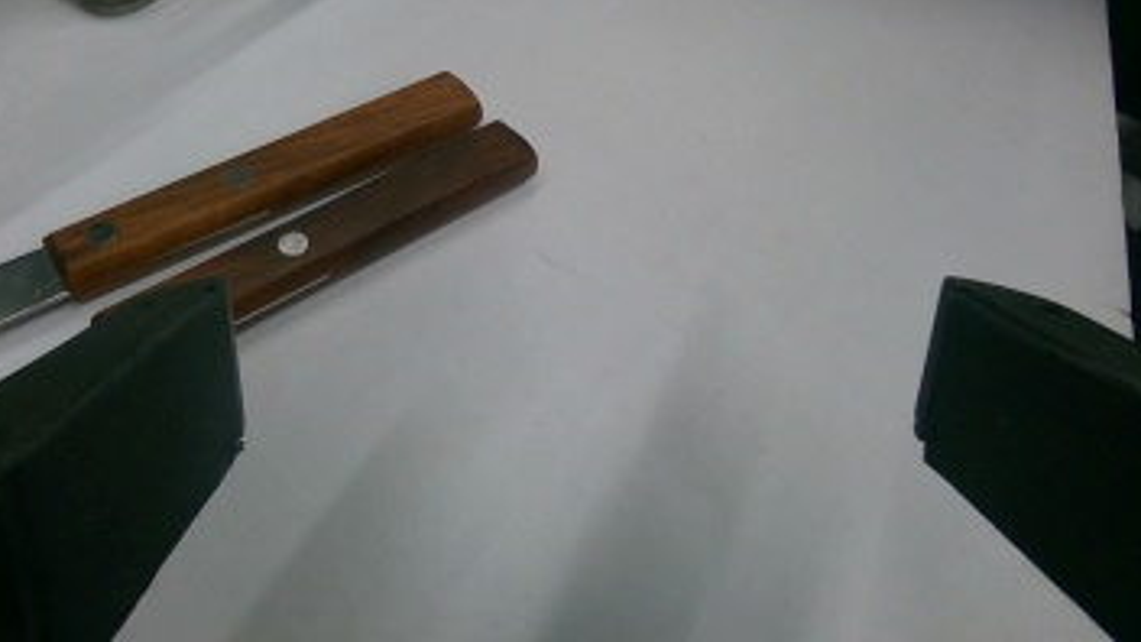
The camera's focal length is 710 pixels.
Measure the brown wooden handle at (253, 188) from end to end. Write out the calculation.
Physical span ~ 9.6 cm
Endpoints: (59, 270), (472, 98)
Apparent span = sqrt((472 - 59)**2 + (270 - 98)**2) = 447 px
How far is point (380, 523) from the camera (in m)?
0.120
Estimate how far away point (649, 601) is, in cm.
11.9
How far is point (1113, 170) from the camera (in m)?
0.220
